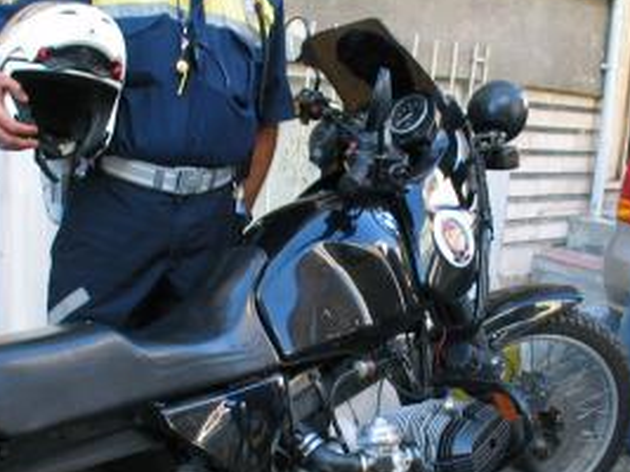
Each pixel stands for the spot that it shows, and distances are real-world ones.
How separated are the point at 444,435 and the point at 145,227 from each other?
2.89 feet

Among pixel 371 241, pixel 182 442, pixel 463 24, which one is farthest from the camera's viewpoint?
pixel 463 24

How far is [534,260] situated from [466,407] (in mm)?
4000

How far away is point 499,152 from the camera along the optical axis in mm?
3008

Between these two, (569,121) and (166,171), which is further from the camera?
(569,121)

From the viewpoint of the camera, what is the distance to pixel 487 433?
2.72 metres

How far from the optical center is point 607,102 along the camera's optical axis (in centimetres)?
718

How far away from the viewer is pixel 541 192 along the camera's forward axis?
6809mm

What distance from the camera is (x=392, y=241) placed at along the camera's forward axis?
8.45ft

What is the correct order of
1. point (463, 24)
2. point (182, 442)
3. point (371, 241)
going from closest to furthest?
point (182, 442)
point (371, 241)
point (463, 24)

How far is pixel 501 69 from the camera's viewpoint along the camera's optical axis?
6320 millimetres

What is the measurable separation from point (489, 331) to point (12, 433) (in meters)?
1.60

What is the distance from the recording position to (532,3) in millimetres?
6482

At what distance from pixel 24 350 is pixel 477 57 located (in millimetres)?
4627

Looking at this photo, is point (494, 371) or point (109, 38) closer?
point (109, 38)

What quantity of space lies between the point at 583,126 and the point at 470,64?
52.9 inches

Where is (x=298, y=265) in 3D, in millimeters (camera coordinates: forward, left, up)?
(2361, 35, -64)

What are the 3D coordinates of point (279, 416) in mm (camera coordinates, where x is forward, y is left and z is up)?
(2230, 72, -367)

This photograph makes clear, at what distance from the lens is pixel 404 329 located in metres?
2.62

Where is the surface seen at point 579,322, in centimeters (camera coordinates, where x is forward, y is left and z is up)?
(334, -81, -26)

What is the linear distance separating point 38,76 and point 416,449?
3.86 ft

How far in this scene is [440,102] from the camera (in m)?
2.80
